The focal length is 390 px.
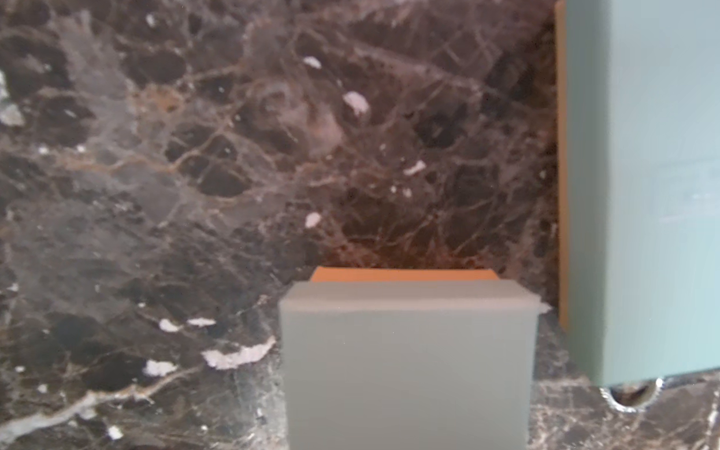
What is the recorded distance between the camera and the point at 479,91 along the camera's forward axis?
0.309ft

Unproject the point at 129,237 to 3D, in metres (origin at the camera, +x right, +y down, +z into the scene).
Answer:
(-0.058, 0.004, 0.109)

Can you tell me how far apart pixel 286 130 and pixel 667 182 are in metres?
0.082

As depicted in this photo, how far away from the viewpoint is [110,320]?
11.5 centimetres

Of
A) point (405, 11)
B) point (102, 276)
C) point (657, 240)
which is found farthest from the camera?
point (102, 276)

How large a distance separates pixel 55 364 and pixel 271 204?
0.255ft

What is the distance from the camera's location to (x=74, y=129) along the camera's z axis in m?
0.105

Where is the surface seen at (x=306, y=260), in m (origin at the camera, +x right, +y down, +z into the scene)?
(-0.014, 0.009, 0.107)

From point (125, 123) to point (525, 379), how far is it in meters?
0.105

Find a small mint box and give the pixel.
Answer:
(404, 387)

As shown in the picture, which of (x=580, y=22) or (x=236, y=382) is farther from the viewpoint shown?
(x=236, y=382)

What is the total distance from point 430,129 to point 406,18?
2.3 centimetres

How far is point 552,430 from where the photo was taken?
112 millimetres

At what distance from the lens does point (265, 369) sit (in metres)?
0.115

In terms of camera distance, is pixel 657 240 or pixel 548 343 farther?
pixel 548 343

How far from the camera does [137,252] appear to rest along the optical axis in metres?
0.110

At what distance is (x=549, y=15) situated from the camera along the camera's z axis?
0.090 m

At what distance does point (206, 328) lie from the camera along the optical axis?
11.4 centimetres
